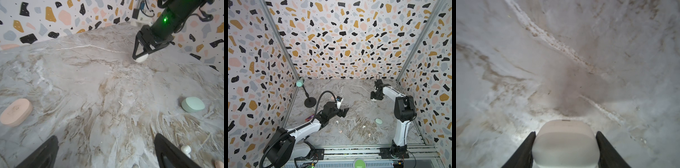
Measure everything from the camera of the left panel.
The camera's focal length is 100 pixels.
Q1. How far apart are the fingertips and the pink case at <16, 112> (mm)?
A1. 229 mm

